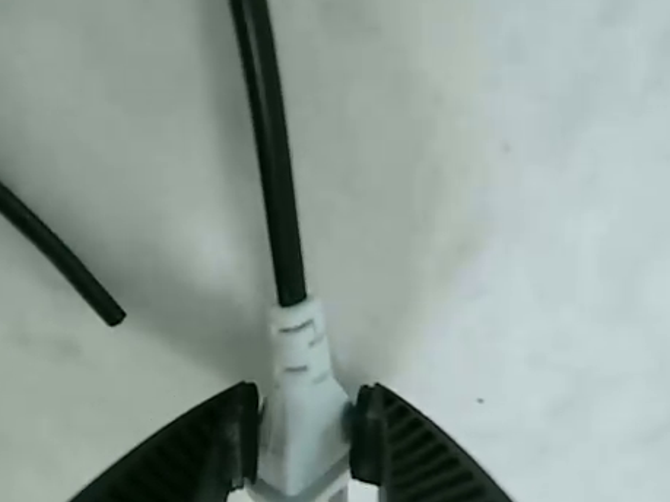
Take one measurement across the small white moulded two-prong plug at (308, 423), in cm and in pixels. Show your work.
Actual span ≈ 1.6 cm
Opposite edges: (262, 419), (345, 427)
Apparent span = √((345 − 262)² + (427 − 419)²) = 83 px
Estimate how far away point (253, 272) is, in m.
0.11
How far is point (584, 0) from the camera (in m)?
0.09
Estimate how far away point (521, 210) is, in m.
0.10
